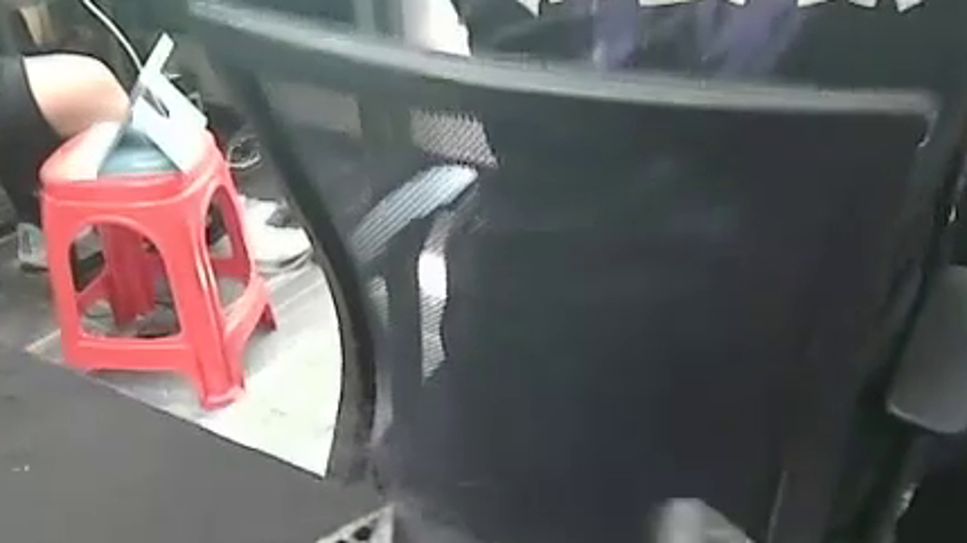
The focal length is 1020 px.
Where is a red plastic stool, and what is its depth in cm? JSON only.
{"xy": [136, 199], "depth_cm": 133.2}
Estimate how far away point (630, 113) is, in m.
0.533
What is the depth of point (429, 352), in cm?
75.2
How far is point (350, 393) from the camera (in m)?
0.826
